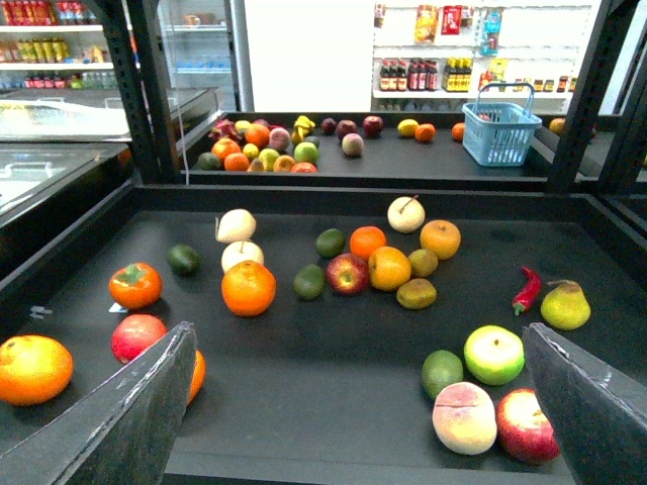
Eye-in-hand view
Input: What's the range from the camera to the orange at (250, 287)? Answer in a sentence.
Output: The estimated depth of the orange at (250, 287) from the camera is 68.7 cm.
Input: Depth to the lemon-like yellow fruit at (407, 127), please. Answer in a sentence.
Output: The lemon-like yellow fruit at (407, 127) sits 166.6 cm from the camera.
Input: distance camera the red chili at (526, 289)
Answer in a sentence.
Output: The distance from the camera to the red chili at (526, 289) comes out to 75.6 cm.
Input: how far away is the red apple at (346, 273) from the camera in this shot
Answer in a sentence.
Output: In this image, the depth of the red apple at (346, 273) is roughly 74.2 cm.
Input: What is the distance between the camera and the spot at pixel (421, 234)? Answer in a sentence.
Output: The distance from the camera to the spot at pixel (421, 234) comes out to 89.4 cm.
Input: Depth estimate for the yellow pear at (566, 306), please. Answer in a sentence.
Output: The yellow pear at (566, 306) has a depth from the camera of 66.3 cm.
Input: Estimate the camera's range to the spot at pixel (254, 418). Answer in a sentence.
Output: From the lens, the spot at pixel (254, 418) is about 54.7 cm away.
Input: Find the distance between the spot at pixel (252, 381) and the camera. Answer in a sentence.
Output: The spot at pixel (252, 381) sits 60.0 cm from the camera.
